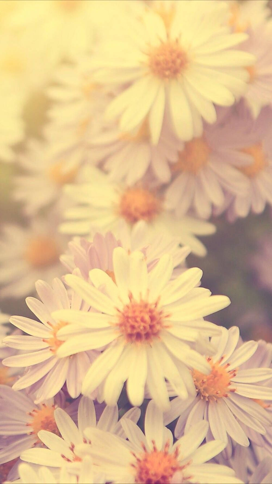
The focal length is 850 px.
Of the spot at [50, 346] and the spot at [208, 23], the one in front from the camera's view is the spot at [50, 346].
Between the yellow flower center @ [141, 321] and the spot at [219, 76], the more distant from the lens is the spot at [219, 76].
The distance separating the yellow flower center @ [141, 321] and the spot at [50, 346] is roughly 21 mm.
